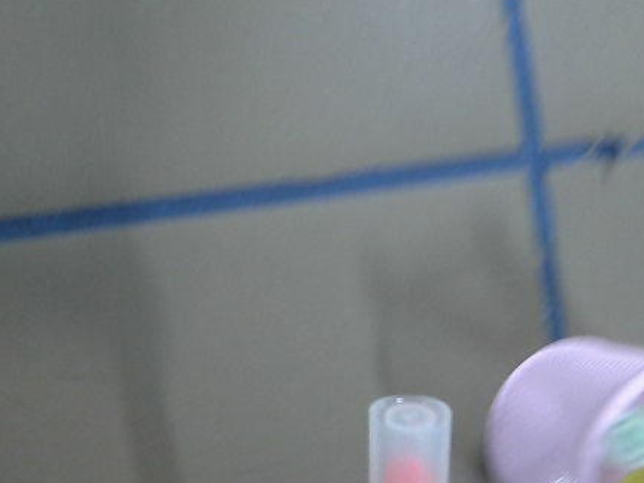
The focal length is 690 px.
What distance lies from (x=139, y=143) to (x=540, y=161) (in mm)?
177

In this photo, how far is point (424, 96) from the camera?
0.311 metres

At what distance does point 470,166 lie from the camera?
311mm

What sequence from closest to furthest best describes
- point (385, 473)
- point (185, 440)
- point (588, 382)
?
1. point (385, 473)
2. point (588, 382)
3. point (185, 440)

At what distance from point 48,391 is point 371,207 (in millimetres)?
156

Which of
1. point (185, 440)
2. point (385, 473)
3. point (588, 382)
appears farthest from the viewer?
point (185, 440)

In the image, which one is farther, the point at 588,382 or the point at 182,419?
the point at 182,419

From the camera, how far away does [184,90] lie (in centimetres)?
30.3

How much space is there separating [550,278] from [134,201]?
18.6 cm

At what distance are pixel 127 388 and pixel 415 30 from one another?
20.0 centimetres

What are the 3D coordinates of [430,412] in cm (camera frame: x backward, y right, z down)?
(-13.9, 2.2, 3.5)

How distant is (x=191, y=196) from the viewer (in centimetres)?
30.0

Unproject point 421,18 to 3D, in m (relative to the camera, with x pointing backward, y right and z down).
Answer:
(-0.313, 0.045, -0.100)

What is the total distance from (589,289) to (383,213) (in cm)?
10.1

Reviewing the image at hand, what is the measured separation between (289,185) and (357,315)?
64 millimetres

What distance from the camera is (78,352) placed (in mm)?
291

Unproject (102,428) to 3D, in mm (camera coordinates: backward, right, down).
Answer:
(-290, -91, 78)

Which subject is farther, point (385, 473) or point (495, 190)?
point (495, 190)

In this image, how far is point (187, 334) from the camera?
0.295 meters

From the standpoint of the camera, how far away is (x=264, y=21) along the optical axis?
307mm

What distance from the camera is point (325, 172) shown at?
1.001ft

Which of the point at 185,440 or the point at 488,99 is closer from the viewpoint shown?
the point at 185,440

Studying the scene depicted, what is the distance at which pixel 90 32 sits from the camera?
0.988 ft
